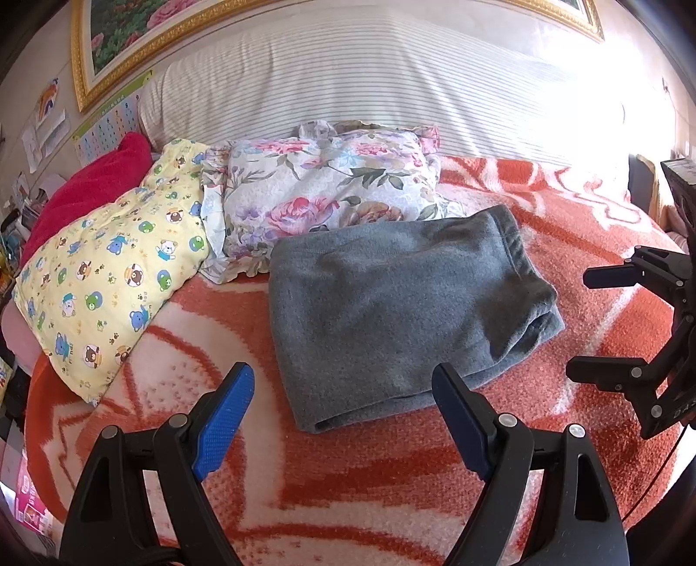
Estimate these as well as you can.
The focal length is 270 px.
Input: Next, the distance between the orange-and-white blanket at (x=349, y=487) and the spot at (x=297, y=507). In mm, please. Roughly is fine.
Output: About 48 mm.
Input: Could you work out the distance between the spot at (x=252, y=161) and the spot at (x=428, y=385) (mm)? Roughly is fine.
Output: About 425 mm.
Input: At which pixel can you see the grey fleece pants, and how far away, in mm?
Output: (x=391, y=305), 254 mm
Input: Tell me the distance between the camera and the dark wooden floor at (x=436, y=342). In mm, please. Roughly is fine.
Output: I'd need a view that shows the dark wooden floor, and this one doesn't.
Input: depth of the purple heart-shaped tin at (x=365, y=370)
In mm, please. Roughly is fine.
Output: I can't see the purple heart-shaped tin here.
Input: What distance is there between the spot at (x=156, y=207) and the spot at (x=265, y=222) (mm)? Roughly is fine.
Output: About 193 mm.
